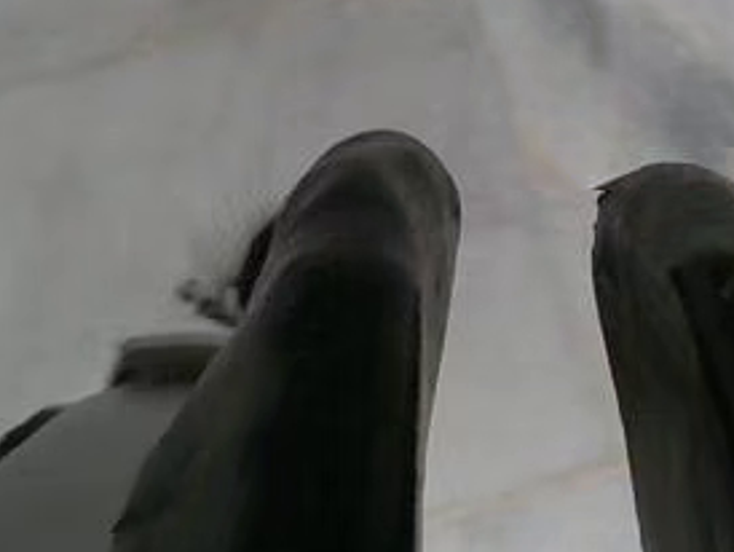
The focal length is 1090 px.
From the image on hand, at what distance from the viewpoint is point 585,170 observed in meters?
0.645

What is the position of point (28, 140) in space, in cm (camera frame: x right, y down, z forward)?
(-20.2, -8.2, 65.6)

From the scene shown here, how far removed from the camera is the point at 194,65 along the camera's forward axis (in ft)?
2.124

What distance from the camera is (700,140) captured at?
64.0 cm

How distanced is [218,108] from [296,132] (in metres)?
0.049

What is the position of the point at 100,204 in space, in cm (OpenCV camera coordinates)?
(-15.9, -4.4, 65.9)

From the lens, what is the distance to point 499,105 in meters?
0.643

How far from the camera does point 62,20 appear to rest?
64.7 cm

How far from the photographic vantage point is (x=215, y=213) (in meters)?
0.657

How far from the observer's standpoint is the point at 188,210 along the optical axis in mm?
658

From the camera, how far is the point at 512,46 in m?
0.638

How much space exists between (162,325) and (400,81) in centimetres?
20.4

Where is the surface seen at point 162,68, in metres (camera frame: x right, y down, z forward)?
(-0.123, -0.126, 0.648)

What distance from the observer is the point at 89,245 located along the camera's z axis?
2.173 feet
